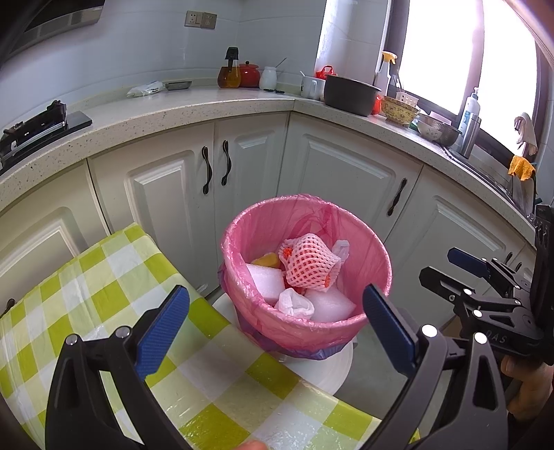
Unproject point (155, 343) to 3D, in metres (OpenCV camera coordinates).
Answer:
(-0.052, 0.050, 0.072)

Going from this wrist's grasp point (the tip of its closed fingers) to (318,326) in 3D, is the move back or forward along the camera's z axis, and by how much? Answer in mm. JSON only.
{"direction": "forward", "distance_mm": 61}

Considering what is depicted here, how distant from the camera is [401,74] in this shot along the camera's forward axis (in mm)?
827

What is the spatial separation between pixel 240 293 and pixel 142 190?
1.038 feet

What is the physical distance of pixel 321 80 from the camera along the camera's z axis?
2.045 ft

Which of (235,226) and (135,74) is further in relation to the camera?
(135,74)

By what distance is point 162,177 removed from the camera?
1.316 feet

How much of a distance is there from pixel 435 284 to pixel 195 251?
24.07 inches

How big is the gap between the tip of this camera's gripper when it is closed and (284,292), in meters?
0.19

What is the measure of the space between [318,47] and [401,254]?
0.85 m

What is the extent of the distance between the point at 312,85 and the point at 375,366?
1.13 m

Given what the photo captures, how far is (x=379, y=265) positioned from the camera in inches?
11.58

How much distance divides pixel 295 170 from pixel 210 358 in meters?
0.66

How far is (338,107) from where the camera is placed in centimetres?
54.6

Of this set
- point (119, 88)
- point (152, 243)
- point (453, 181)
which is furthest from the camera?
point (119, 88)

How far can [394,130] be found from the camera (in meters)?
0.48

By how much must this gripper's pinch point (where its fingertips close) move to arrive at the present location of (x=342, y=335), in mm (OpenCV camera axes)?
(78, 90, 87)

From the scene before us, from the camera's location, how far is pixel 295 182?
2.505 feet

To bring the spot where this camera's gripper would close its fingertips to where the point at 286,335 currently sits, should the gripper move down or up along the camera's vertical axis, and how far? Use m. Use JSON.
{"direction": "down", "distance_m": 0.080}

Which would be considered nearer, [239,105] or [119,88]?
[239,105]

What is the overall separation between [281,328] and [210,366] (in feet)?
0.34

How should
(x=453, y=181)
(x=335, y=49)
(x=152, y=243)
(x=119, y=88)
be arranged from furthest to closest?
(x=335, y=49), (x=119, y=88), (x=453, y=181), (x=152, y=243)

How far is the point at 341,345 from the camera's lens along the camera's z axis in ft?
0.89

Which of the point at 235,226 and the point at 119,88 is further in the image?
the point at 119,88

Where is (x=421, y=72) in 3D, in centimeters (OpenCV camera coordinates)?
(82.8, -88.1, 74.6)

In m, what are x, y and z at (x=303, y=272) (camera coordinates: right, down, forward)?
(0.042, 0.068, 0.318)

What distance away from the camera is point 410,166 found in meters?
0.48
